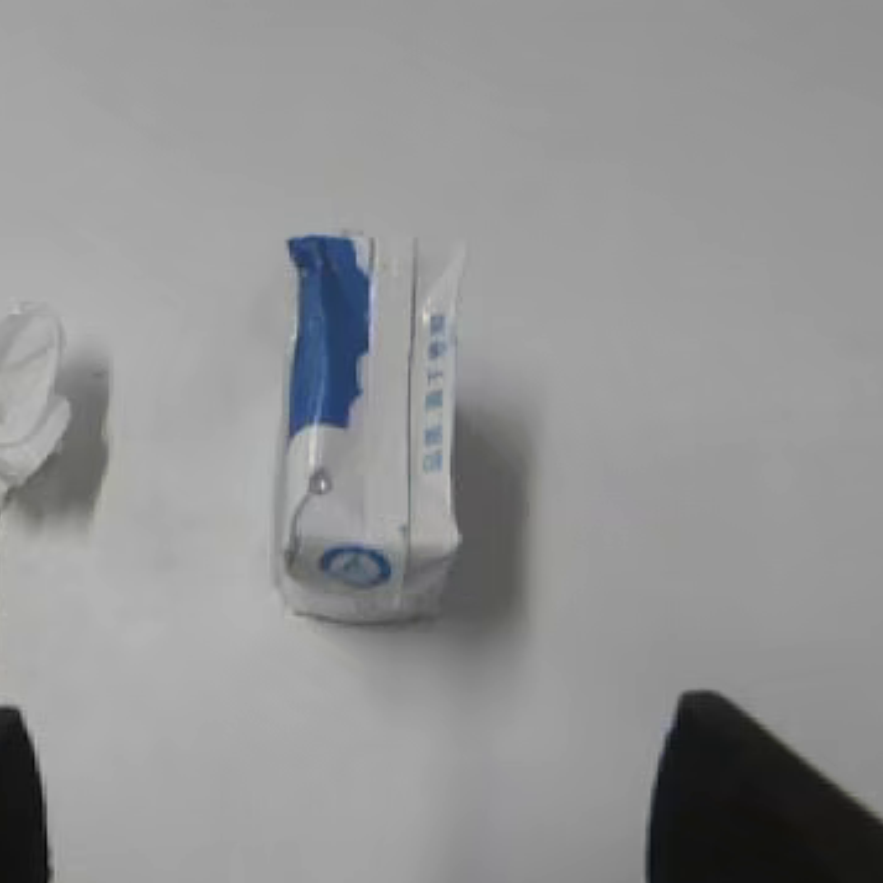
| range to the small white-and-blue milk carton at 367,424 | 22.6 cm |
| alignment offset from the tool axis to the small white-and-blue milk carton at 367,424 | 0.4 cm to the right, then 0.1 cm up |
